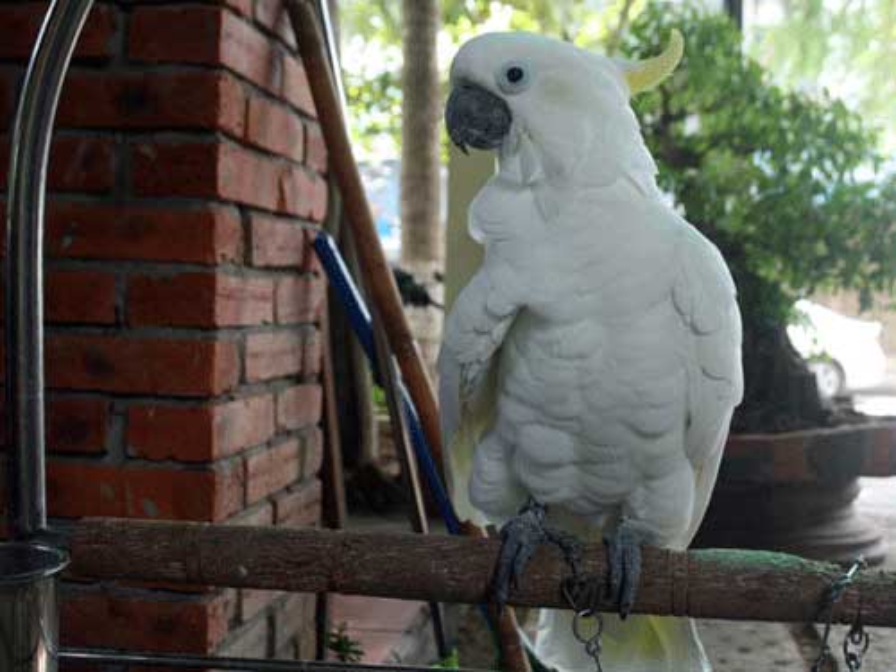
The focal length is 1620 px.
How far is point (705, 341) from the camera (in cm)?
146.9
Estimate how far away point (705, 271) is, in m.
1.45
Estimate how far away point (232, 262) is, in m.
1.72
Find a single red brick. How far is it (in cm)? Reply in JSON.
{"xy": [144, 233], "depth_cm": 167.0}
